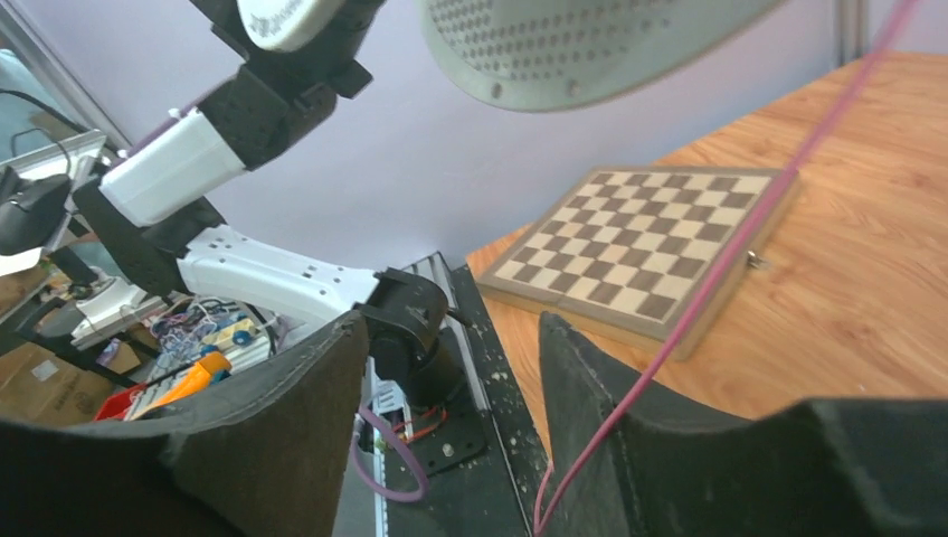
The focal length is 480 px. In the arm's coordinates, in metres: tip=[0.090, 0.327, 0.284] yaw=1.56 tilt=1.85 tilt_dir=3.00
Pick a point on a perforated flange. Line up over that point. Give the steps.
Perforated flange: at (538, 55)
Where the gripper would land: below the image
Error right in the image: about 0.052 m
Error up in the image: about 0.013 m
Image right, in the arm's axes = (cos(yaw), sin(yaw)) = (cos(1.56), sin(1.56)) = (0.011, 1.000)
Image up, in the arm's axes = (-sin(yaw), cos(yaw)) = (-1.000, 0.011)
Move = error right * image right + error up * image up = 0.052 * (0.011, 1.000) + 0.013 * (-1.000, 0.011) = (-0.012, 0.052) m
New position = tip + move = (0.090, 0.327) + (-0.012, 0.052) = (0.078, 0.379) m
Distance to move = sqrt((-0.012)^2 + 0.052^2) = 0.053 m
Lined up to begin with (within 0.02 m)? 0.053 >= 0.02, so no
